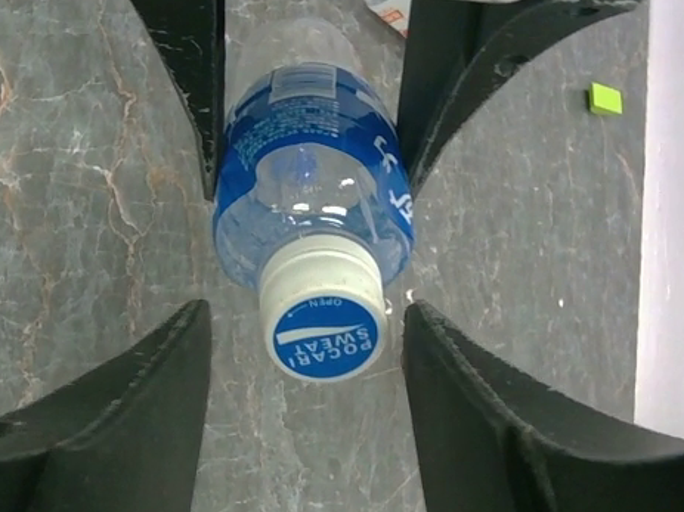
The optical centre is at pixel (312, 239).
Where in 3D space is the bottle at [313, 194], relative to the camera? Use the camera axes x right, y down, z forward and give the answer in cm. Answer: (0.0, -1.2, 17.2)
